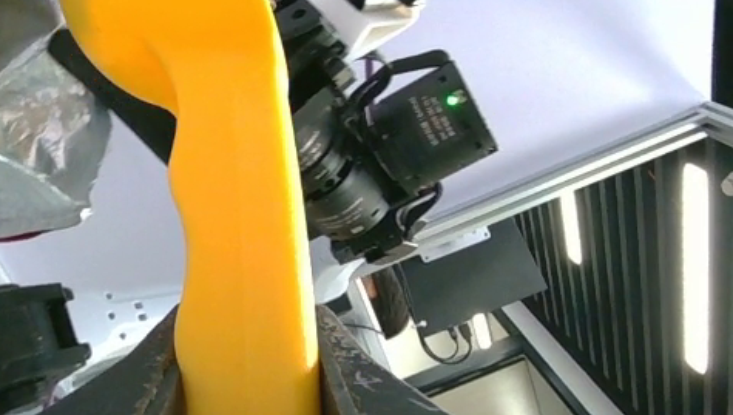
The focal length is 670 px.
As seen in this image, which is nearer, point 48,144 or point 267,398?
point 267,398

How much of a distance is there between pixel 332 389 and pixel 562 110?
2.753 ft

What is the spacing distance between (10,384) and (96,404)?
1.323 feet

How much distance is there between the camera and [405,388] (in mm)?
96

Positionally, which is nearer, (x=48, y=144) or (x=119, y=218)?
(x=48, y=144)

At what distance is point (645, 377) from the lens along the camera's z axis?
13.447 ft

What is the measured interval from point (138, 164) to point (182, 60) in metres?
0.664

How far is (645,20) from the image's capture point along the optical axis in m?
0.859

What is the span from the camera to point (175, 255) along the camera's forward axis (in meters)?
0.813

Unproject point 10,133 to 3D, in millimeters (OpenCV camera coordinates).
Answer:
(-140, -30, 244)

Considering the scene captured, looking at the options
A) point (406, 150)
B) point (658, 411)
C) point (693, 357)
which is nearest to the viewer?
point (406, 150)

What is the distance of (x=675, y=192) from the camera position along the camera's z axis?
10.452 feet

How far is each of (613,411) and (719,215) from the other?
2112 millimetres

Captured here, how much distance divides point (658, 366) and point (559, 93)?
138.11 inches

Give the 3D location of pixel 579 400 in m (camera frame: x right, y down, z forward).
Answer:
(1.396, 1.293, 4.639)

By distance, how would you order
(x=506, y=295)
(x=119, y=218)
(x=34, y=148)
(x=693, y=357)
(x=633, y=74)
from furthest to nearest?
(x=693, y=357)
(x=506, y=295)
(x=633, y=74)
(x=119, y=218)
(x=34, y=148)

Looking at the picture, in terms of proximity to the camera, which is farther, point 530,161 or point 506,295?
point 506,295

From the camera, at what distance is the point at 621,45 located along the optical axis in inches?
34.02

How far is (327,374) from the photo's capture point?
10.0cm

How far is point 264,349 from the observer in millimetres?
103

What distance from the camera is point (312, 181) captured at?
1.174 feet

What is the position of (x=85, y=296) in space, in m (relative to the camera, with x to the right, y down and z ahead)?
(-0.217, 0.069, 0.485)
